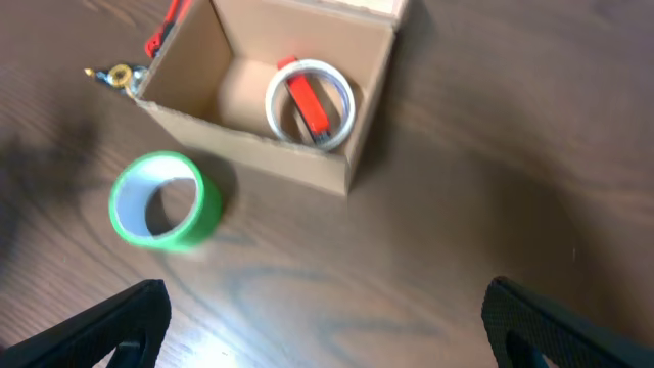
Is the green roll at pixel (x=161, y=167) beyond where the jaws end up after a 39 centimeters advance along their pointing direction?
No.
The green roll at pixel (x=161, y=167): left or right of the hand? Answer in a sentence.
The lateral correction needed for the green roll at pixel (x=161, y=167) is to the left.
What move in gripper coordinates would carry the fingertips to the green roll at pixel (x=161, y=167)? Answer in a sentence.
In gripper coordinates, the offset from the fingertips to the green roll at pixel (x=161, y=167) is 16.4 centimeters to the left, 5.2 centimeters down and 23.4 centimeters forward.
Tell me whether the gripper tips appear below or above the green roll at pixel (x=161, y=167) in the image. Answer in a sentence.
The gripper tips appear below the green roll at pixel (x=161, y=167) in the image.
